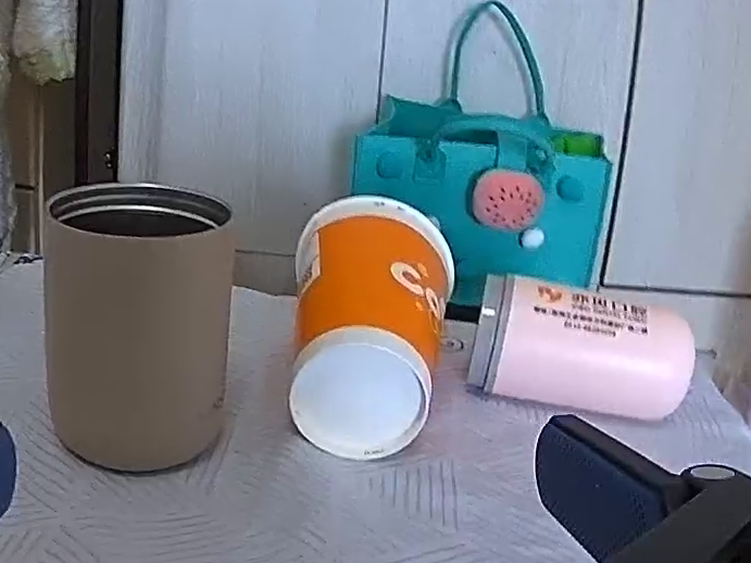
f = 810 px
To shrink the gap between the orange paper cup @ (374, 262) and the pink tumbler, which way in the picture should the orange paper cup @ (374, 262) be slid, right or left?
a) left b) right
b) right
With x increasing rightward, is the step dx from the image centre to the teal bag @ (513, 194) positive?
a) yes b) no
a) yes
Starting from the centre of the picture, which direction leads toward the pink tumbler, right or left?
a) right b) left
a) right
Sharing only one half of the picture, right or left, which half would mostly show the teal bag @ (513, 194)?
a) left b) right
b) right
